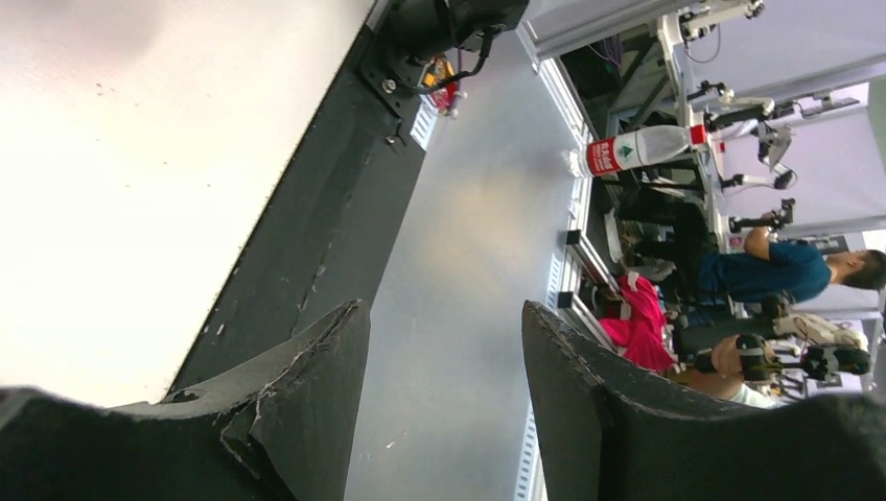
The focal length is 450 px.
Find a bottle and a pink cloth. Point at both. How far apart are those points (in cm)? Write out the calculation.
Bottle: at (647, 146), depth: about 79.6 cm
Pink cloth: at (635, 333), depth: about 93.9 cm
Offset across the image: about 35.7 cm
Depth offset = 93.9 - 79.6 = 14.3 cm
Straight-line distance = sqrt(offset across the image^2 + depth offset^2) = sqrt(35.7^2 + 14.3^2) = 38.5 cm
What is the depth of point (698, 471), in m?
0.049
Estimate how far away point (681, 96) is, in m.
2.077
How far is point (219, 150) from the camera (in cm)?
31.6
